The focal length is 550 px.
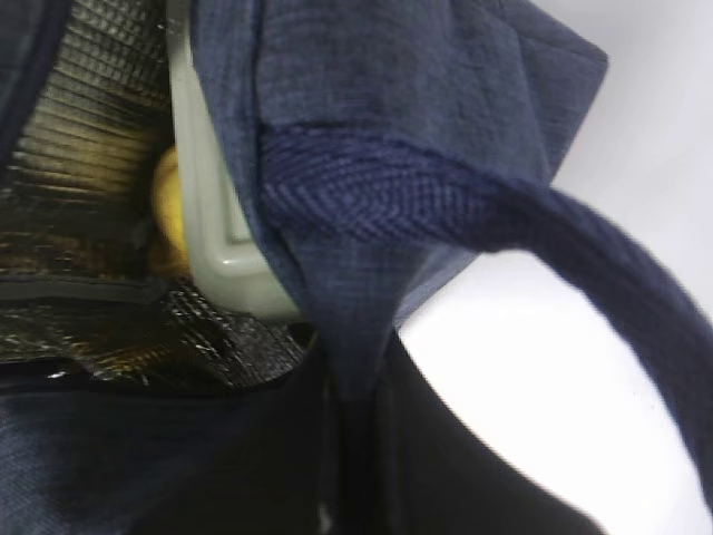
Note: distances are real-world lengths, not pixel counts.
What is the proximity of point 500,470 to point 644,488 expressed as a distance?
258mm

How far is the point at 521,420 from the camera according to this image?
0.951ft

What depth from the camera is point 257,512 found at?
5.8cm

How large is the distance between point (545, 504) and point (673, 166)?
0.831ft

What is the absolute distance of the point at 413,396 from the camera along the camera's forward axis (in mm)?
87

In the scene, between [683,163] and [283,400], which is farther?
[683,163]

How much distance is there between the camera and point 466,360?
11.65 inches

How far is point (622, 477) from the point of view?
278mm

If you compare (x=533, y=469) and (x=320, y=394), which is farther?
(x=533, y=469)

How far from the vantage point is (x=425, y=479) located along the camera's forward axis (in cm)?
6.6

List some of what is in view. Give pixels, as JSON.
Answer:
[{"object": "pear", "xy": [168, 213]}, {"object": "lunch box", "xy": [213, 222]}]

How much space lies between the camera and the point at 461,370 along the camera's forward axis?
11.68 inches

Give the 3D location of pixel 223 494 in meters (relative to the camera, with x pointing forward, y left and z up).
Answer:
(0.062, 0.015, -0.028)

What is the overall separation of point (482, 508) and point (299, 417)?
0.031 meters

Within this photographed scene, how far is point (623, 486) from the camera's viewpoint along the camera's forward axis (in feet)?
0.912

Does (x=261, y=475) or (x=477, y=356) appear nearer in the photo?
(x=261, y=475)

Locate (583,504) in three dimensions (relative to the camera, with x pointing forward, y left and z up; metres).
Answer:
(0.283, -0.115, -0.132)

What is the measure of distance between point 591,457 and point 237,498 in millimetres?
269
